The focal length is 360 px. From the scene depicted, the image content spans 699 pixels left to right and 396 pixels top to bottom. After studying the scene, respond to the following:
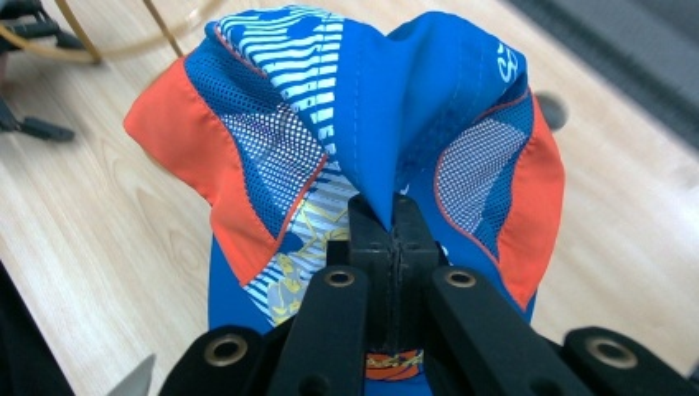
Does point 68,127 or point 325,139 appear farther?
point 68,127

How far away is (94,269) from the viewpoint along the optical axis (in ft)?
1.049

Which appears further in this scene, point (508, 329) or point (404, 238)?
point (404, 238)

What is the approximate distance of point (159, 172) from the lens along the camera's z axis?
353 millimetres

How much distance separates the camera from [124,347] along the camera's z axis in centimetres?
29.9

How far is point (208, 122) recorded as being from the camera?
0.128 meters

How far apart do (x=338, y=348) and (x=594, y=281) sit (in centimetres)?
36.3

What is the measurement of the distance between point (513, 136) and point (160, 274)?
0.311m

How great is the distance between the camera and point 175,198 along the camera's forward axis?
34.5 cm

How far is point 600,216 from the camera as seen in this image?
35.1 cm

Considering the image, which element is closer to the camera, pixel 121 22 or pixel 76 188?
pixel 76 188

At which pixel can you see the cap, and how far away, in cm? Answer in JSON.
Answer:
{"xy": [388, 218], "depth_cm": 9.2}

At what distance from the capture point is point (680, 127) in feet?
3.603

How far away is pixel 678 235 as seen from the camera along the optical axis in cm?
34.6

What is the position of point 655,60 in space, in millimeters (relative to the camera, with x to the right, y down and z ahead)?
(1016, -455, 1180)

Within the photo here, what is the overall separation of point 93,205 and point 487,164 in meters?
0.361

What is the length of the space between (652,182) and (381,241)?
41.4 cm

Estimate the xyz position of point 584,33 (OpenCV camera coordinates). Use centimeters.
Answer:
(80.1, -55.7, 121.0)
